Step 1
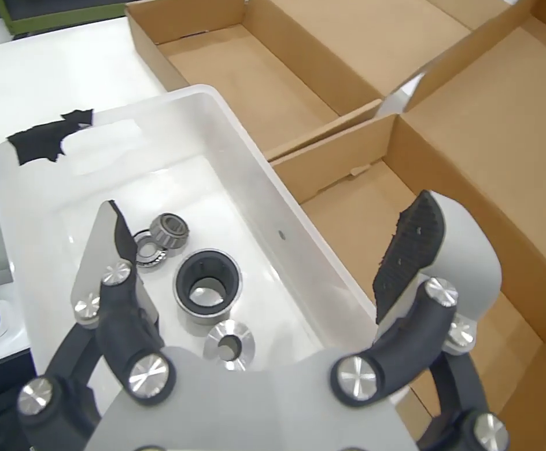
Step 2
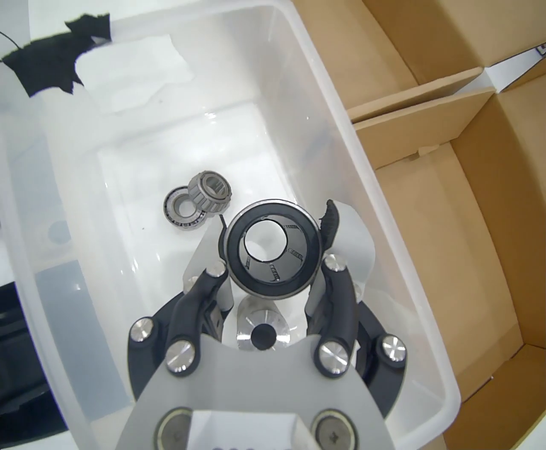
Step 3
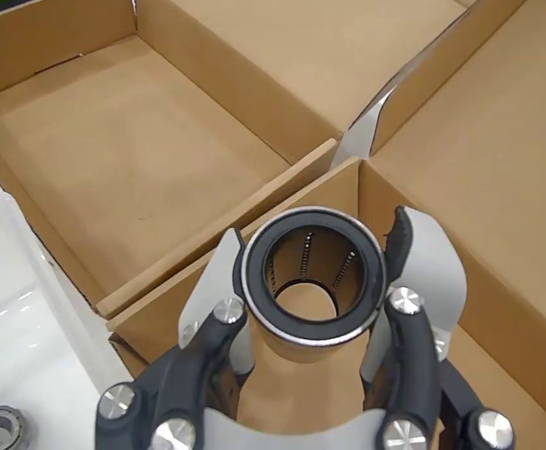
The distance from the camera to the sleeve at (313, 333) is 91 millimeters.
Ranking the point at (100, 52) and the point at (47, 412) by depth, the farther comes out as the point at (100, 52).
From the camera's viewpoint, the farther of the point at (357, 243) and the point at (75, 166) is the point at (75, 166).
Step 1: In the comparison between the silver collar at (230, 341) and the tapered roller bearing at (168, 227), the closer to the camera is the silver collar.
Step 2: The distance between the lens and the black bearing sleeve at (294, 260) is 108 millimeters.
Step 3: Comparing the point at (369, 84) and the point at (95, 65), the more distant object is the point at (95, 65).
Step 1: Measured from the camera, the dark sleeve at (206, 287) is 276 millimeters away.
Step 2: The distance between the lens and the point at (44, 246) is 175 millimeters.
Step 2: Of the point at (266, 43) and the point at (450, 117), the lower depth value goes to the point at (266, 43).
